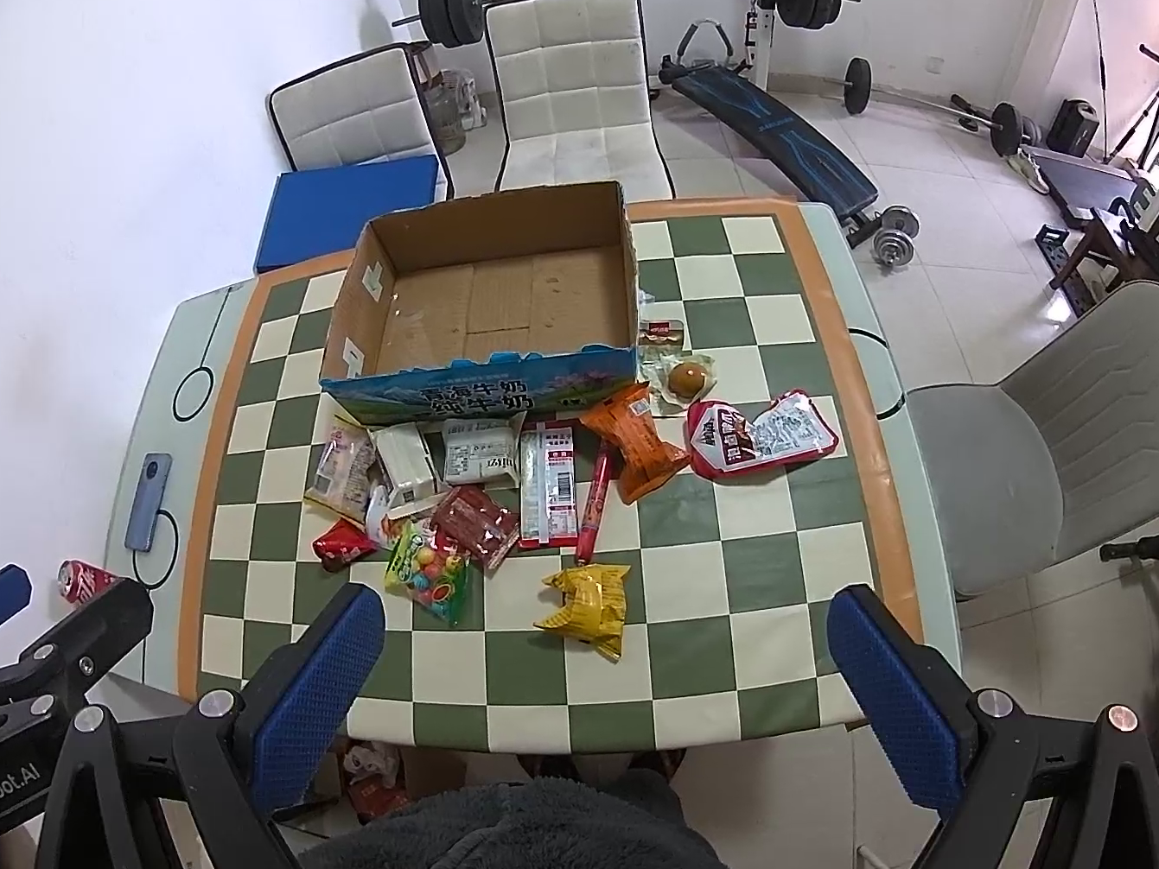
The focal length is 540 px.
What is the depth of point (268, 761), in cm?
6.7
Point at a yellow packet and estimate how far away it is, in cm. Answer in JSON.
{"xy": [589, 610], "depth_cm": 46.8}
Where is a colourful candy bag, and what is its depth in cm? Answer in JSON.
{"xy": [430, 571], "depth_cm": 51.9}
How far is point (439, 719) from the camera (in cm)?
45.9
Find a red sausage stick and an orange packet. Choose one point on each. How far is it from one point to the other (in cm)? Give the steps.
Red sausage stick: at (593, 502), depth ~ 53.9 cm
Orange packet: at (640, 441), depth ~ 53.7 cm
Gap across the image ~ 7.8 cm
Depth gap = 53.9 - 53.7 = 0.2 cm
Total distance = sqrt(gap across the image**2 + depth gap**2) = sqrt(7.8**2 + 0.2**2) = 7.8 cm
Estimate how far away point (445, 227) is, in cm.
61.8
